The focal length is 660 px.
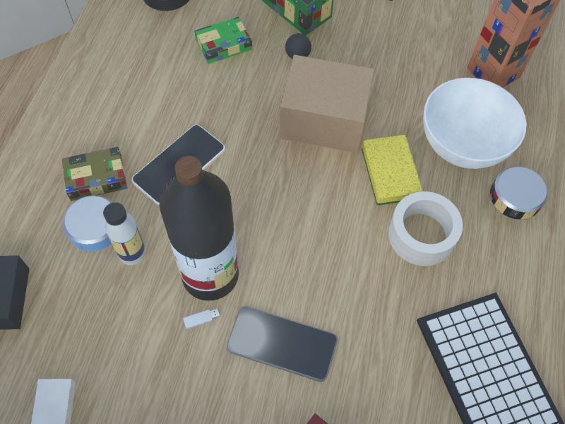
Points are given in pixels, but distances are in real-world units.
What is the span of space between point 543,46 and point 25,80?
144.6 cm

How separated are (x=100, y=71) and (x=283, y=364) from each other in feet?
2.063

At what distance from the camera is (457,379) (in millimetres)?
932

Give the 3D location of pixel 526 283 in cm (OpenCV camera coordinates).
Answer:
(37.6, 10.9, 102.1)

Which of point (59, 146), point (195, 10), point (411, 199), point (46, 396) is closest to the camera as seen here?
point (46, 396)

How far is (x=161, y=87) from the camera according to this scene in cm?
118.4

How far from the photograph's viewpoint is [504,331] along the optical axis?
966mm

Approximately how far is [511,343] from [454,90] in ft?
1.424

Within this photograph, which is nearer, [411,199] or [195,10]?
[411,199]

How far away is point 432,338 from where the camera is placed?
962 millimetres

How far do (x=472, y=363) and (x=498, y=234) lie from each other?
22.4cm

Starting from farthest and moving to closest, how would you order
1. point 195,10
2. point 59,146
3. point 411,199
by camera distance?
point 195,10 → point 59,146 → point 411,199

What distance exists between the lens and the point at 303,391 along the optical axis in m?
0.937

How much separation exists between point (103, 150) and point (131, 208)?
108mm

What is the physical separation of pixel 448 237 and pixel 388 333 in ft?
0.562

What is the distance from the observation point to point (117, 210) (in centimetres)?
91.4

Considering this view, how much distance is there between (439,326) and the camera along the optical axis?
3.177 ft

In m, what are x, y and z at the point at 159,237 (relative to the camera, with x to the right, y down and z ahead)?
(-0.195, 0.041, 1.045)

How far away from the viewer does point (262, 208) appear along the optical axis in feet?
3.522

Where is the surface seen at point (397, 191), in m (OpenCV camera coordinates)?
(0.184, -0.033, 1.062)

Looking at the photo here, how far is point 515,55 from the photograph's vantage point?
111.5 cm

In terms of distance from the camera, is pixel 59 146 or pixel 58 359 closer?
pixel 58 359

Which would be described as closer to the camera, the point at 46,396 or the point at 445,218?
the point at 46,396
